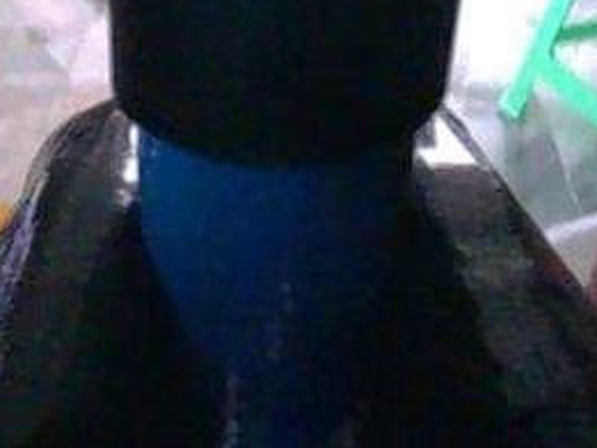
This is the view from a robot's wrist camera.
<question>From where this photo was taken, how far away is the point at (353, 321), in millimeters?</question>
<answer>72 mm, roughly.</answer>
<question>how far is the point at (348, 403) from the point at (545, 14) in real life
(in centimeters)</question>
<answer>It's about 134.2 cm.</answer>
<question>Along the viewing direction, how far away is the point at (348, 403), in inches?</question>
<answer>I'd estimate 3.2 in.</answer>
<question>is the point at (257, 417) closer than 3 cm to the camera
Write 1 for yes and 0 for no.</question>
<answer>0</answer>
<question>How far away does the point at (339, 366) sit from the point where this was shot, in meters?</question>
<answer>0.076 m.</answer>
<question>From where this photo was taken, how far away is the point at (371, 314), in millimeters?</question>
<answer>Maybe 72 mm.</answer>
